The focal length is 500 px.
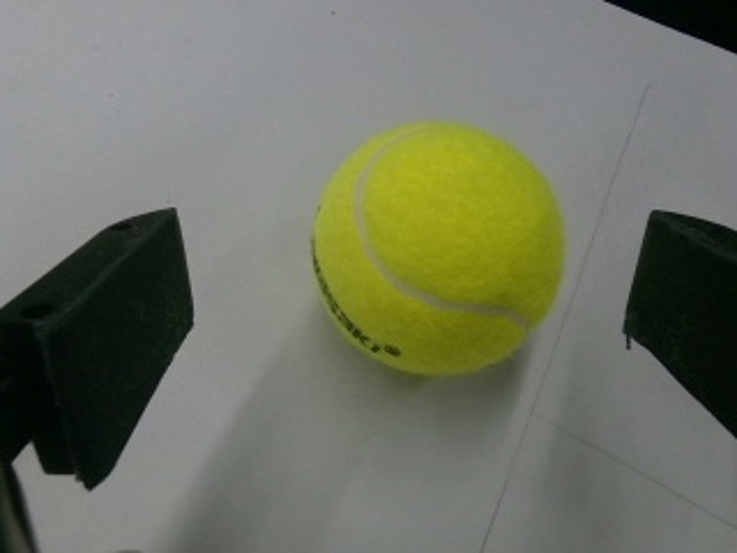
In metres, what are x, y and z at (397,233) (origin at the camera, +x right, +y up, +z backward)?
(0.006, 0.009, -0.106)

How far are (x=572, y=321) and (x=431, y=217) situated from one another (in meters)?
0.091

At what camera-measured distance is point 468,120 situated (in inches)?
8.51

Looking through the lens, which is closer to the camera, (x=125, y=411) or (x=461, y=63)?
(x=125, y=411)

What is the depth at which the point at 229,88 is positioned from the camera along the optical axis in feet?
0.677

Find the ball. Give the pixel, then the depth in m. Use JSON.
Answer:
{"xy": [438, 247], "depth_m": 0.104}

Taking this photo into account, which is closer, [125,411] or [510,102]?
[125,411]

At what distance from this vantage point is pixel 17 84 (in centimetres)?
19.2

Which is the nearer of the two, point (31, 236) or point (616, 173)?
point (31, 236)

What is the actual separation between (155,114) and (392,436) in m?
0.149

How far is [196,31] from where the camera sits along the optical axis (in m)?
0.223

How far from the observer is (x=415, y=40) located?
9.49 inches

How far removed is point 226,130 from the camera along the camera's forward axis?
7.64 inches

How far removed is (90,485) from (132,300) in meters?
0.027

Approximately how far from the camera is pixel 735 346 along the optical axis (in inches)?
2.89

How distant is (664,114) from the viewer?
235 mm

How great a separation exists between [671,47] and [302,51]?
19.9cm

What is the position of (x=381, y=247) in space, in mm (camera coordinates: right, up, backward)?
(3, 6, -107)
